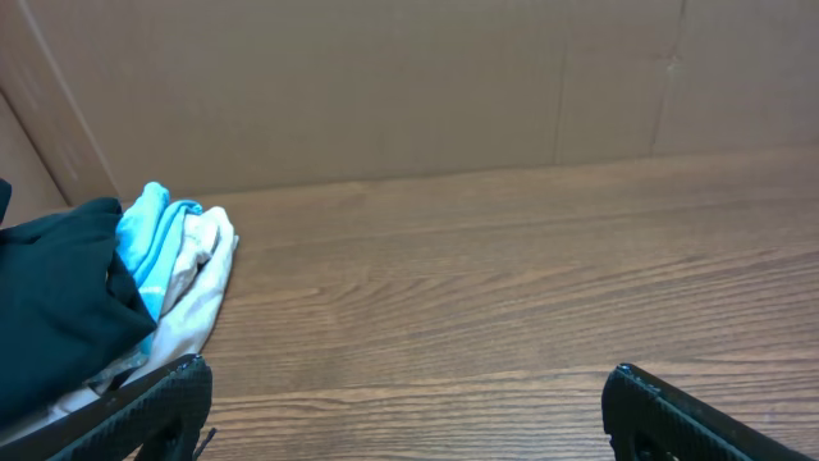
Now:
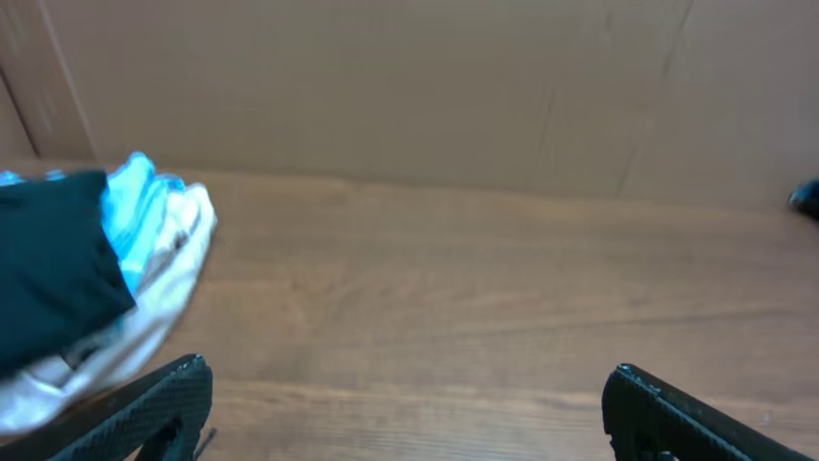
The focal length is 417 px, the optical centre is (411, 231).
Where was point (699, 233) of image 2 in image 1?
[749, 177]
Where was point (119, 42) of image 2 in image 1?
[124, 81]
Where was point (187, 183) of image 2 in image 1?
[206, 207]
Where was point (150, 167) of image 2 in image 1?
[164, 193]
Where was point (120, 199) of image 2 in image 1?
[137, 226]
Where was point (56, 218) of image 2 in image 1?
[69, 248]
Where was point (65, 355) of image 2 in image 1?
[94, 385]
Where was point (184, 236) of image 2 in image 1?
[206, 256]
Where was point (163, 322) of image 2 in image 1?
[190, 341]
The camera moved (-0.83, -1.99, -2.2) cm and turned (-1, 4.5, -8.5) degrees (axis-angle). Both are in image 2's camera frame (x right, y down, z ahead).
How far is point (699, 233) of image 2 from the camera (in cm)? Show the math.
Match in image 1: (749, 177)
Lens distortion: small
Without the rotation = (749, 177) rotated by (1, -4.5, 8.5) degrees = (703, 218)
Shift in y = 218 − 233 = -15 px
Pixels from centre = 218 − 231 = -13 px
Depth = (focal length × move down − pixels from centre × move ahead) / shift = (417 × (-1.99) − (-13) × (-2.2)) / (-15) = (-829.83 − 28.6) / (-15) = -858.43 / (-15) = 57.2 cm
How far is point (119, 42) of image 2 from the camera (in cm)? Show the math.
Match in image 1: (124, 81)
Lens distortion: small
Without the rotation = (124, 81) rotated by (1, -4.5, 8.5) degrees = (99, 18)
Shift in y = 18 − 42 = -24 px
Pixels from centre = 18 − 231 = -213 px
Depth = (focal length × move down − pixels from centre × move ahead) / shift = (417 × (-1.99) − (-213) × (-2.2)) / (-24) = (-829.83 − 468.6) / (-24) = -1298.43 / (-24) = 54.1 cm
